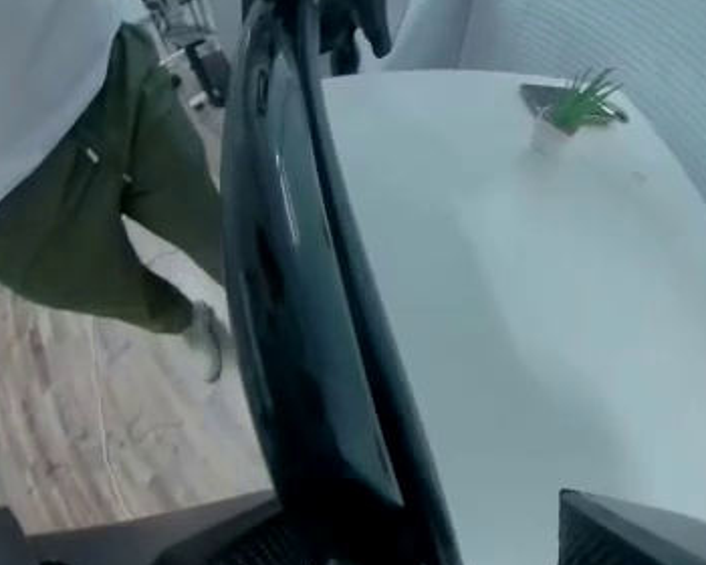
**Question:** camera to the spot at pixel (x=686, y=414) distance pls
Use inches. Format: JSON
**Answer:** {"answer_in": 6.8}

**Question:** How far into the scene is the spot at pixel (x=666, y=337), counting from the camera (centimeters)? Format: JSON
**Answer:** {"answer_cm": 21.2}

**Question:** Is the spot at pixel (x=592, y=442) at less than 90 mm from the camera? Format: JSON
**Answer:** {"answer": false}

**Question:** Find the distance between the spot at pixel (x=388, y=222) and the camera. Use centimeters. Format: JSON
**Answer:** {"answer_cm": 31.1}

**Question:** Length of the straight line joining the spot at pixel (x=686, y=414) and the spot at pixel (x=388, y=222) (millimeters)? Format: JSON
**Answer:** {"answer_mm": 379}

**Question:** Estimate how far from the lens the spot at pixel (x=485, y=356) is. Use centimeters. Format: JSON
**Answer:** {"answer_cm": 23.9}

